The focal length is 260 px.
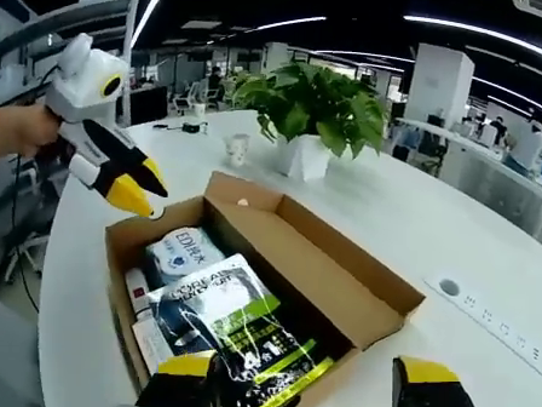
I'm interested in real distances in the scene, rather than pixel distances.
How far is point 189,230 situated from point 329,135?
35.4 cm

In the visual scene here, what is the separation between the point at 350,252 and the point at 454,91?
5380mm

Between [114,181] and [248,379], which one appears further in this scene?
[114,181]

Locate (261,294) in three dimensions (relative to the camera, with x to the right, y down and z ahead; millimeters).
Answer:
(-10, 89, 240)

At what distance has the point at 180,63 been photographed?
576.8cm

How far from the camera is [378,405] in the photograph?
18.2 cm

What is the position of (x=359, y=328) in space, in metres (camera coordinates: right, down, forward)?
(0.077, 0.110, 0.196)

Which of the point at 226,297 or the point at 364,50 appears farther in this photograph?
the point at 364,50

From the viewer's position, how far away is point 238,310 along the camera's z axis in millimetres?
222

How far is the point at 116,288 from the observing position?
8.34 inches

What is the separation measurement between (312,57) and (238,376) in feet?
23.629

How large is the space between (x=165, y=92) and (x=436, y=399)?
2904 mm

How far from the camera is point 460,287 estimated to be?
1.096 ft

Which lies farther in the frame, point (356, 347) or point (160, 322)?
point (160, 322)

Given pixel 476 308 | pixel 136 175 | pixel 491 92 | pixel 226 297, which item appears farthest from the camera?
pixel 491 92

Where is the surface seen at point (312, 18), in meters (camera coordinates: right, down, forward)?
(0.700, -3.962, 4.340)

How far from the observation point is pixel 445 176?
251.0cm

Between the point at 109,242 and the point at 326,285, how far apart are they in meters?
0.273

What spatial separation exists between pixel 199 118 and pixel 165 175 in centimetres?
87.8

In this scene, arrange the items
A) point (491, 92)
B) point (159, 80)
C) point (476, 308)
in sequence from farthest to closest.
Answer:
point (159, 80)
point (491, 92)
point (476, 308)

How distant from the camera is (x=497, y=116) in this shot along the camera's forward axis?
12.856 ft

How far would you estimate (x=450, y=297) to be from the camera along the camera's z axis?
0.315 m

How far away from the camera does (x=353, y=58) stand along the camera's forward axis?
562.5cm
